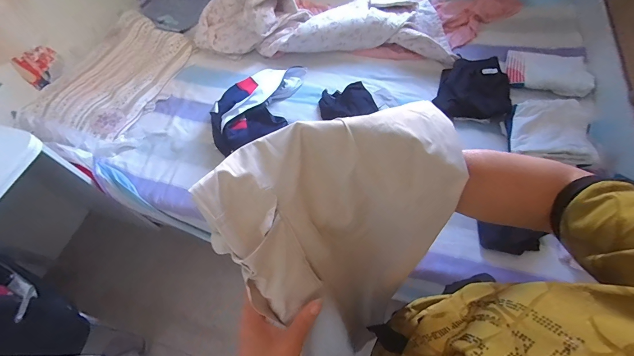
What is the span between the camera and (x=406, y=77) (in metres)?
1.294

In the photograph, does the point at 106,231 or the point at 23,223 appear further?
the point at 106,231

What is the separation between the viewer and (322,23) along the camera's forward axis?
1325mm

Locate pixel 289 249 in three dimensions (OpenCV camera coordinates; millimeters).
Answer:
(-26, 69, 292)

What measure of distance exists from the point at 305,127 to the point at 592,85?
4.128ft

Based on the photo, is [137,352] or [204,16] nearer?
[137,352]

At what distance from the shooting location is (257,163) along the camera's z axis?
0.281 metres

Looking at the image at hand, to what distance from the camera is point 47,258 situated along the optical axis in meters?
1.238

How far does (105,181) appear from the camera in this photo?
1137 millimetres

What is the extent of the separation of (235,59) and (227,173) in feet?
4.287

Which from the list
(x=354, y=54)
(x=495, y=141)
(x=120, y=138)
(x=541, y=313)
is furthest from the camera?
(x=354, y=54)

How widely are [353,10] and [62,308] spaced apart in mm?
1511

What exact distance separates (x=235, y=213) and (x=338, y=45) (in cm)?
124.2

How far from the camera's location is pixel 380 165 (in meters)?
0.301

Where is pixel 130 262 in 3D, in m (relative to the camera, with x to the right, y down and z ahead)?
(-0.843, 0.381, 1.391)

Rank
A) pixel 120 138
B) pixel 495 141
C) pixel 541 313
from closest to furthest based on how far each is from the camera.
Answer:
pixel 541 313, pixel 495 141, pixel 120 138

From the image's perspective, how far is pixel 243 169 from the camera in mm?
276

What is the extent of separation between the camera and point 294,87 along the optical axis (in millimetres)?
1302

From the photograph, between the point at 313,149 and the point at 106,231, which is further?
the point at 106,231

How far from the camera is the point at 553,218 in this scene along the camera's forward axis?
332mm

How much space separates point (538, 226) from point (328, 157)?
26.0 cm

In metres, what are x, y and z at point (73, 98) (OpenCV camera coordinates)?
(-0.991, -0.324, 1.247)

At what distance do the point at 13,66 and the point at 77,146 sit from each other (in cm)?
39.0
